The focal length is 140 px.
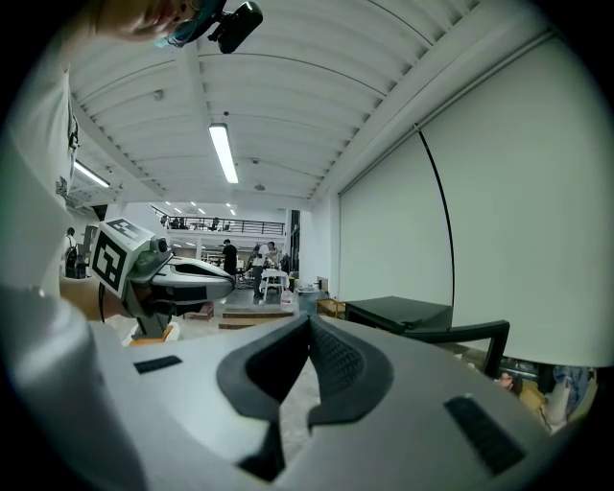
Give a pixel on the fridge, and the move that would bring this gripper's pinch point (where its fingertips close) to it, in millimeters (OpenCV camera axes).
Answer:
(399,313), offset (366, 217, 391)

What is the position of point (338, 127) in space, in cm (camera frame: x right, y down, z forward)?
(37.2, -156.6, 157.8)

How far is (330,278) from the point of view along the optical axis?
2.55m

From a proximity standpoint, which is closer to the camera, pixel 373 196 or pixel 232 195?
pixel 373 196

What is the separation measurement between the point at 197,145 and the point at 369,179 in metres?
2.74

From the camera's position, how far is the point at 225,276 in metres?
0.18

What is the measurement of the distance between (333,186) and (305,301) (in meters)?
2.10

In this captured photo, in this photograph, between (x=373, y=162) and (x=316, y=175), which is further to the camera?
(x=316, y=175)

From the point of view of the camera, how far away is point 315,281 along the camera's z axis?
3370 millimetres

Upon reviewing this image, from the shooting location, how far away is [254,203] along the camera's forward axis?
3.48 meters

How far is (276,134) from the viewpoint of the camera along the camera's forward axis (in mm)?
1712

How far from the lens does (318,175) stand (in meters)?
2.71

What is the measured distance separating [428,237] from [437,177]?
54.1 centimetres

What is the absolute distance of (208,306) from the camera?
9.308 feet

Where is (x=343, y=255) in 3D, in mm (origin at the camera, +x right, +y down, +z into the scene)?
(602, 173, 2519)

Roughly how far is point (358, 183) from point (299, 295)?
6.851ft

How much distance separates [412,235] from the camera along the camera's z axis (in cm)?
126.1

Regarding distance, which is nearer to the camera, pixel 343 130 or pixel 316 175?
pixel 343 130
